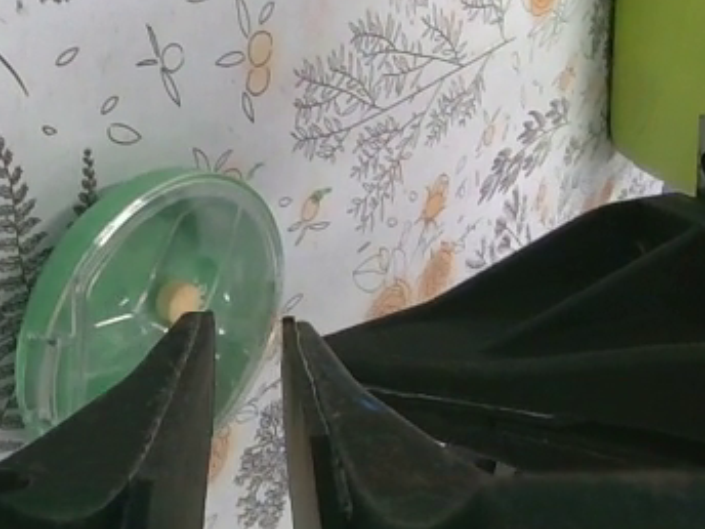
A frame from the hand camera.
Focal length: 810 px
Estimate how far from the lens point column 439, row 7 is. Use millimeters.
around 275 mm
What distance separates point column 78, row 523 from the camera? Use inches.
around 1.7 in
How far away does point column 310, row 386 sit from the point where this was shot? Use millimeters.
around 105 mm
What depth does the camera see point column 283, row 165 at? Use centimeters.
around 22.4 cm
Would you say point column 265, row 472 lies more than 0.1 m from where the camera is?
yes
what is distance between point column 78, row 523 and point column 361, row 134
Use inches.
around 8.7 in
